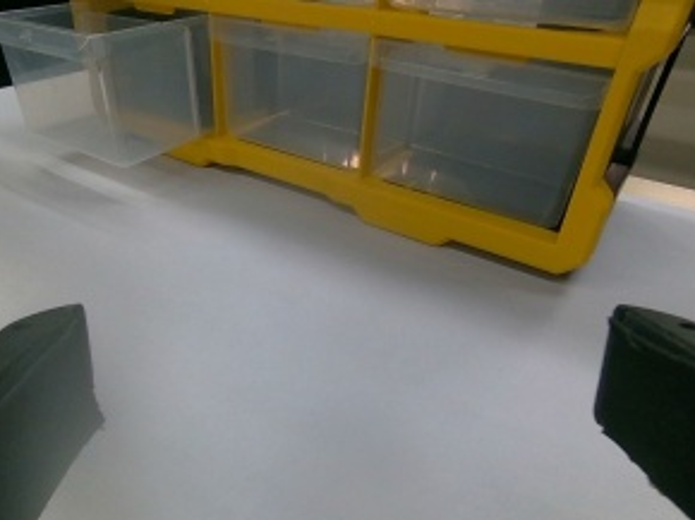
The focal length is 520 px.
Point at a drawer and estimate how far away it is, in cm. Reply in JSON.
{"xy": [104, 75], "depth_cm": 29.8}
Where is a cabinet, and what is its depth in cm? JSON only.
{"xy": [458, 204], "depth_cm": 29.4}
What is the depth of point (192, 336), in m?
0.23
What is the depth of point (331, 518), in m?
0.17
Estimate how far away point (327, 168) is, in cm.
33.3
